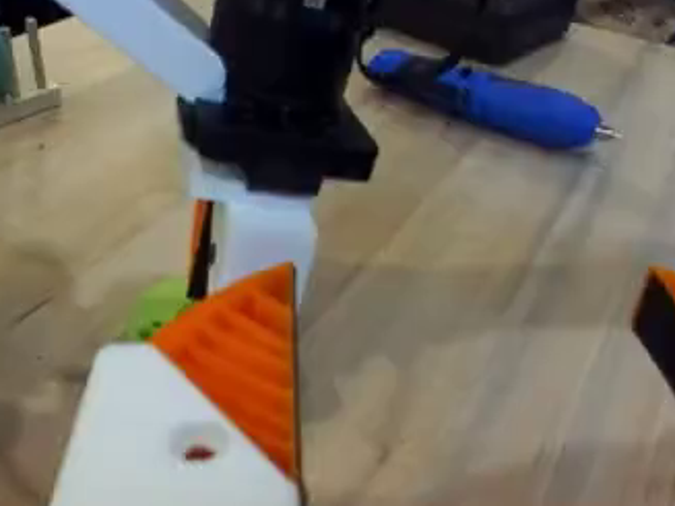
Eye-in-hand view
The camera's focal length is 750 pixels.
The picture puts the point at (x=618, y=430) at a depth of 391 mm.
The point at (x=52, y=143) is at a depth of 565 mm.
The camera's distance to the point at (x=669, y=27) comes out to 1478 mm.
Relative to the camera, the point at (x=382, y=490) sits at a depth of 344 mm.
